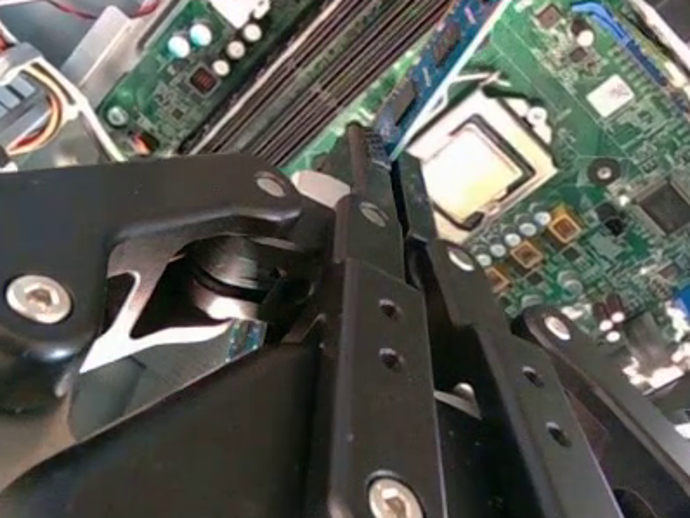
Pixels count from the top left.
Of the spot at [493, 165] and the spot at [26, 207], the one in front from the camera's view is the spot at [26, 207].
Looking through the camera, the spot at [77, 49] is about 25.7 cm away.
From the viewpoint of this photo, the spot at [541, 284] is 29.6 cm away.
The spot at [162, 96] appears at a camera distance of 26.1 cm.
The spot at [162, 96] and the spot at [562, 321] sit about 19.0 cm from each other.
